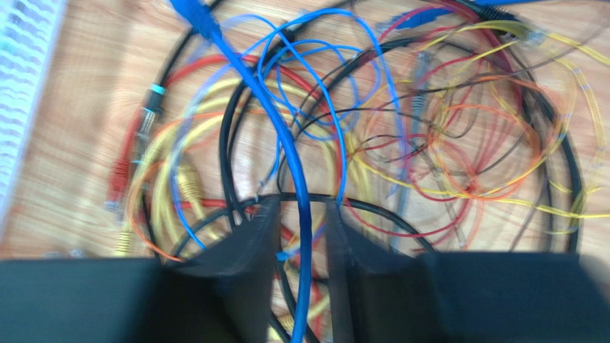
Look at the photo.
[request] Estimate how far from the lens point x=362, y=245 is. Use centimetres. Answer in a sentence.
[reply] In this image, the depth of point x=362, y=245 is roughly 8.6 cm.
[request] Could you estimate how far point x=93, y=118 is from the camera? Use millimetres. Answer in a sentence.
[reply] Point x=93, y=118 lies at roughly 267 mm from the camera.
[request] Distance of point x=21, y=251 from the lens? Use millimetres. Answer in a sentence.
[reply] The estimated depth of point x=21, y=251 from the camera is 271 mm.
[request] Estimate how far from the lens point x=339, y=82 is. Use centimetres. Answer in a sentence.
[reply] From the viewpoint of this photo, point x=339, y=82 is 23.7 cm away.
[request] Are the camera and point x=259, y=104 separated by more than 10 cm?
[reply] yep
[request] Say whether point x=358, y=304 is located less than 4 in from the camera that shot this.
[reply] yep
